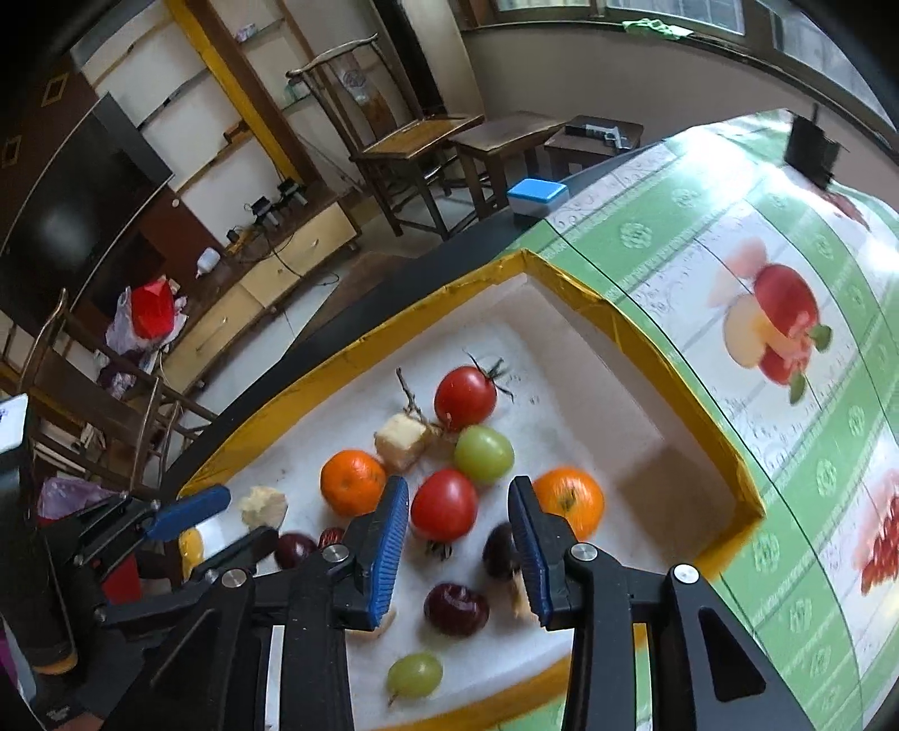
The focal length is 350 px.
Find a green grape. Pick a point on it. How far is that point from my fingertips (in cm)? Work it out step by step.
Where the fingertips would meet: pixel (455, 494), depth ≈ 12.9 cm
Green grape: pixel (482, 455), depth ≈ 15.6 cm
Forward = object depth − fingertip depth = 15.6 − 12.9 = 2.7 cm
Right of the fingertips ≈ 1.2 cm
Down from the fingertips ≈ -1.1 cm
Straight-line distance = √(forward² + right² + down²) = √(2.7² + 1.2² + (-1.1)²) = 3.2 cm
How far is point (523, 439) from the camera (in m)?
0.174
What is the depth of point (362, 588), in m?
0.069
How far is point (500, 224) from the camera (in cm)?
25.7
